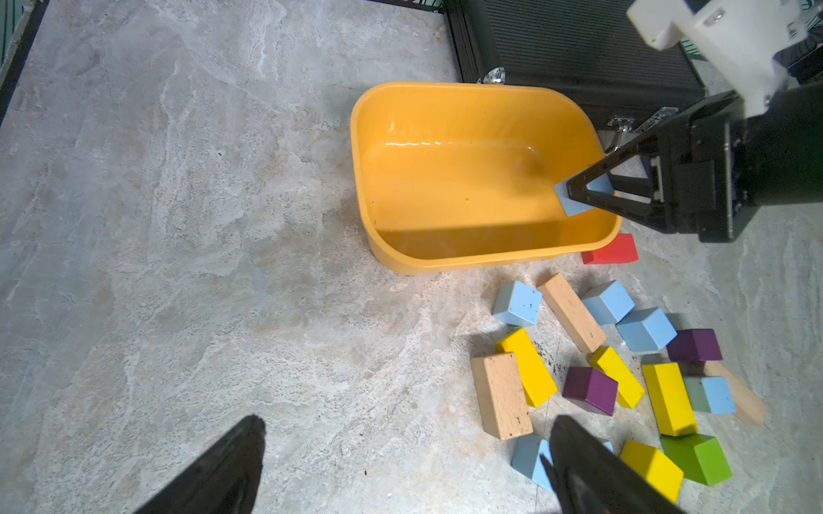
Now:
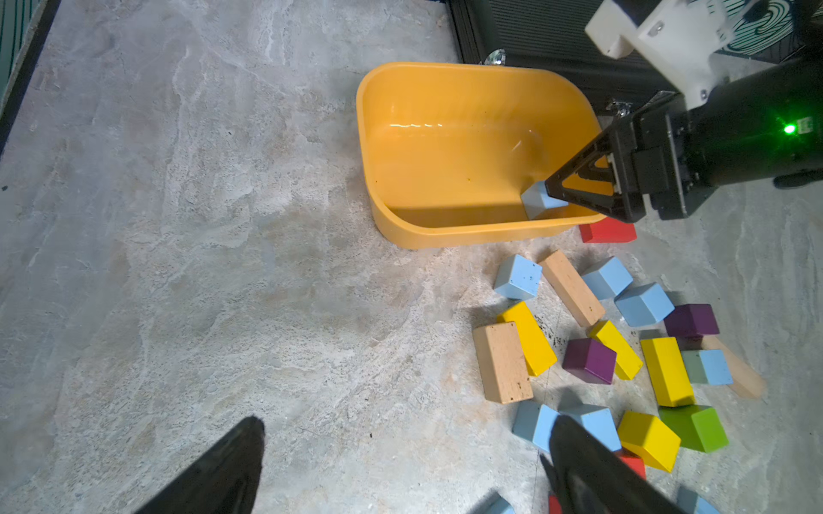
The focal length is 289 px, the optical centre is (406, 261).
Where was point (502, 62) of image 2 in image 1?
[501, 80]
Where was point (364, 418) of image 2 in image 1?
[358, 455]
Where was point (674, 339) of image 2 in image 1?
[676, 365]
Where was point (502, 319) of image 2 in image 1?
[501, 348]
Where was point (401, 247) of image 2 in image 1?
[397, 272]
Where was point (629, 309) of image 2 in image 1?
[630, 334]
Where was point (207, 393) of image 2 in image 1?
[195, 432]
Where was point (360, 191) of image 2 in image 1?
[355, 213]
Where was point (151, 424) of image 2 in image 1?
[136, 466]
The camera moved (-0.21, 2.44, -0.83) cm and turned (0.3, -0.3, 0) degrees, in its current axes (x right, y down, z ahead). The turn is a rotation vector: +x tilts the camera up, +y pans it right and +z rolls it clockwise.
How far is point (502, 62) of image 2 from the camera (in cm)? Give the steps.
In image 1: (501, 80)
Lens distortion: small, but non-square pixels can throw off triangulation
Estimated depth ≈ 29.6 cm
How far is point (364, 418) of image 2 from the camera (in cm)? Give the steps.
In image 1: (358, 455)
Lens distortion: small, but non-square pixels can throw off triangulation
Estimated depth ≈ 23.6 cm
